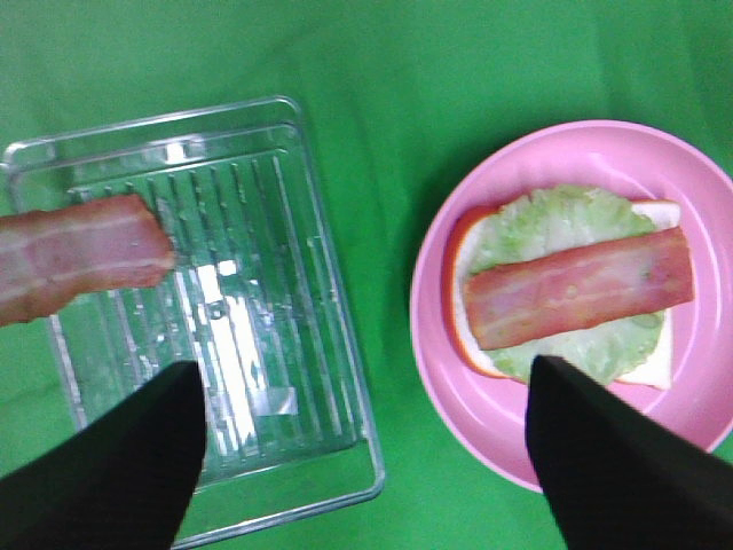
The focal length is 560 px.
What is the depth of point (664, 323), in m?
0.320
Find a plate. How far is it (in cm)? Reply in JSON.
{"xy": [637, 160], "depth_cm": 32.1}
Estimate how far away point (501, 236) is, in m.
0.300
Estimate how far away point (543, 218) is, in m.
0.303
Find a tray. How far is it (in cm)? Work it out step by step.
Location: (250, 304)
Edge pixels: (56, 356), (342, 289)
Size in pixels = √((342 − 56)² + (356 − 289)²) = 294 px
Real size ≈ 15.5 cm
Distance from the camera = focal length × real size ÷ size in pixels = 560 × 15.5 ÷ 294 = 29.5 cm
